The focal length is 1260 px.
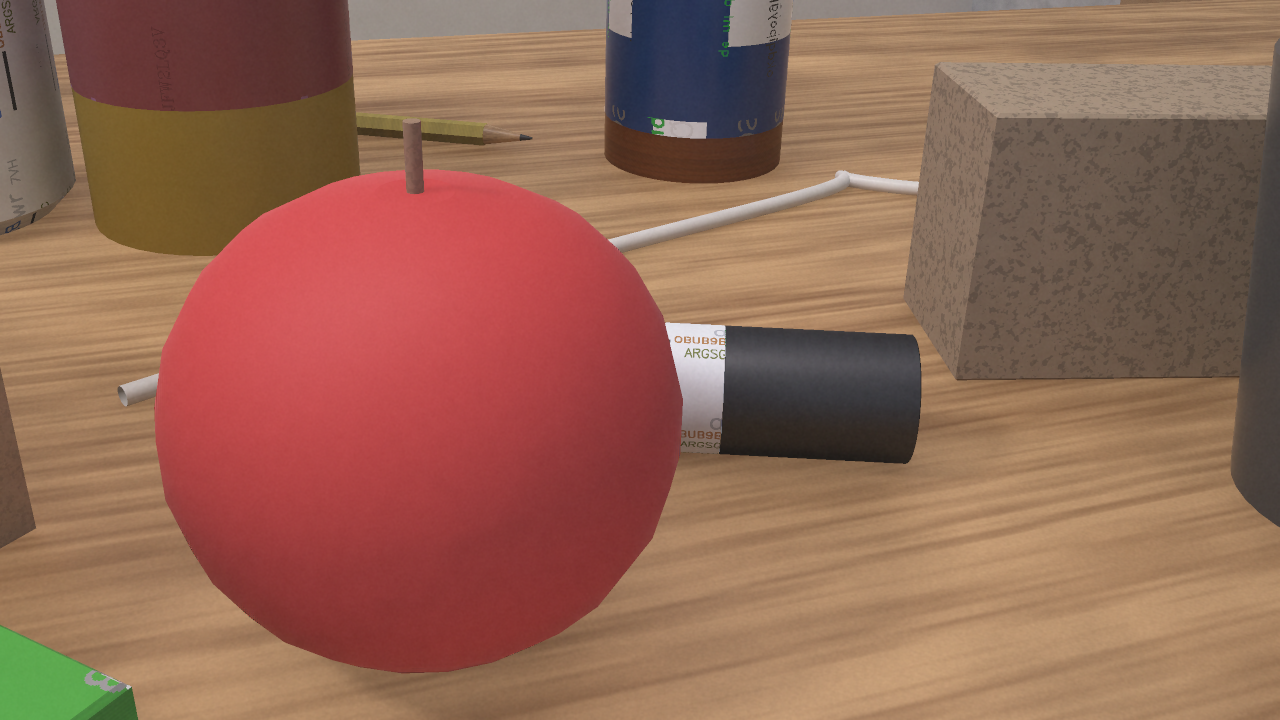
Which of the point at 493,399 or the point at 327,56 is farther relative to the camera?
the point at 327,56

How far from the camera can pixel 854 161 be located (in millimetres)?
434

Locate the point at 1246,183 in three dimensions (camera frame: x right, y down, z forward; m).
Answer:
(0.131, -0.038, 0.272)

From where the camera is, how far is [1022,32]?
0.631 m

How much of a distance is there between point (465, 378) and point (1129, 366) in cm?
18.9

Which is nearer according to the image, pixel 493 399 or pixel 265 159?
pixel 493 399

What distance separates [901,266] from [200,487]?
23.0 centimetres

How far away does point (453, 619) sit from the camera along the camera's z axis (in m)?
0.166

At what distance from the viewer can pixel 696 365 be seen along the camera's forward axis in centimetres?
24.2

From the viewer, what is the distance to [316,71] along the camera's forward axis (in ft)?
1.112

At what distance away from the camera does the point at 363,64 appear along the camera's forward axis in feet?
1.753

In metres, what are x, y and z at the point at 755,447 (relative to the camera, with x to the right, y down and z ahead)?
(0.023, 0.017, 0.247)

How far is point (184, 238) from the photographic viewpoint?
0.340 metres

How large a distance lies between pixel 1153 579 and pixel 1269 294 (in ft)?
0.184

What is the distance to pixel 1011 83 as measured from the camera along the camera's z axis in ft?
0.931

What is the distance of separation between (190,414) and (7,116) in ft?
0.712

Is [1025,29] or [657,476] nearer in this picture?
[657,476]
